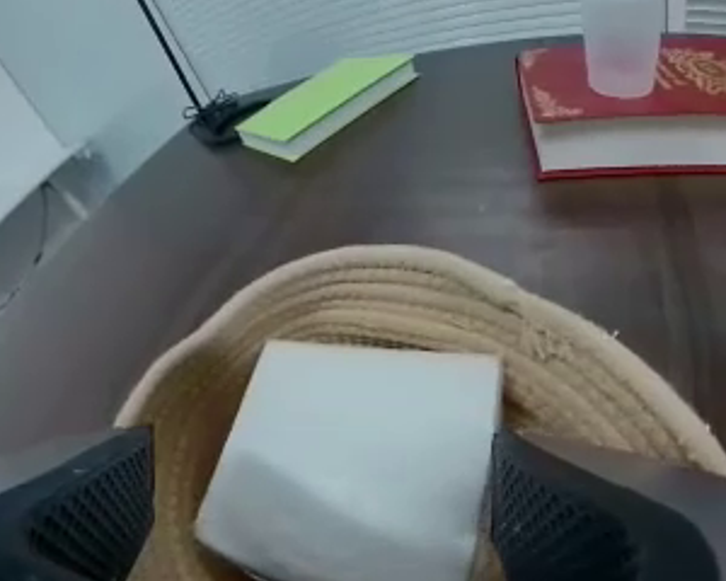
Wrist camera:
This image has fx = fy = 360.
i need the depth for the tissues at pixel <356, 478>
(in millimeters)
That's 112 millimeters.
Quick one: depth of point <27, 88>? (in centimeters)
It's roughly 102.9 centimeters from the lens.
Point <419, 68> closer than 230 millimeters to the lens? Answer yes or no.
no
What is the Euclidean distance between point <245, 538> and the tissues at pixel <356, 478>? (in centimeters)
roughly 4.3 centimeters
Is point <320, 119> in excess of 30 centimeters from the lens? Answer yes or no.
yes
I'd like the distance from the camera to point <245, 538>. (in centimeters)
The depth is 10.6 centimeters.
